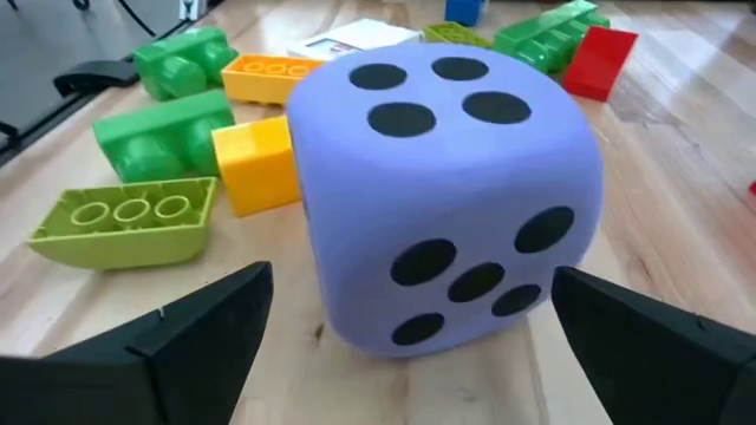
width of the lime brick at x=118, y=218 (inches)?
roughly 1.4 in
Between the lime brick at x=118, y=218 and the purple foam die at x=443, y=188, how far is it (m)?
roughly 0.137 m
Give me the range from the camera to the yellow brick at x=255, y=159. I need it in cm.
roughly 16.4 cm
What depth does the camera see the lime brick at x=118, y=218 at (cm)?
roughly 15.1 cm
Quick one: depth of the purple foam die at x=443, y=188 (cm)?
roughly 8.1 cm
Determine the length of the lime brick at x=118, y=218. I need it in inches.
roughly 2.6 in
